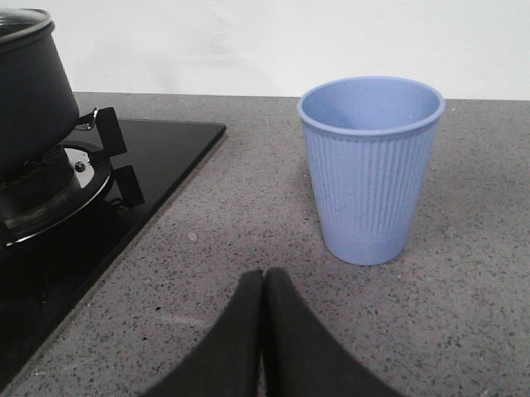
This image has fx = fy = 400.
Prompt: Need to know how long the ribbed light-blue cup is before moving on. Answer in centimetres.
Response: 11.8cm

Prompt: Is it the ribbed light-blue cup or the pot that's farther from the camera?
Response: the pot

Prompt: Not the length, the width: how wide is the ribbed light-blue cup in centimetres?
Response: 6.6cm

